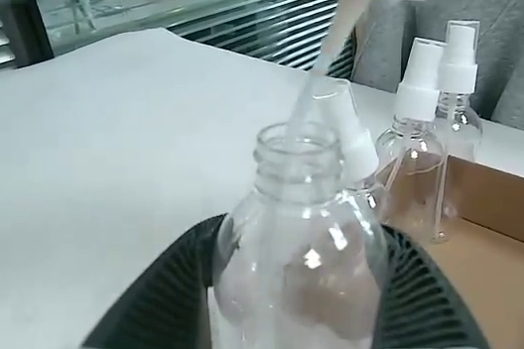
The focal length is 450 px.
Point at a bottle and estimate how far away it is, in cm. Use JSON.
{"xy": [300, 258], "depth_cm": 10.8}
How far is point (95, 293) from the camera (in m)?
0.295
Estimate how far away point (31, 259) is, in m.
0.324
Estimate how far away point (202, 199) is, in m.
0.379
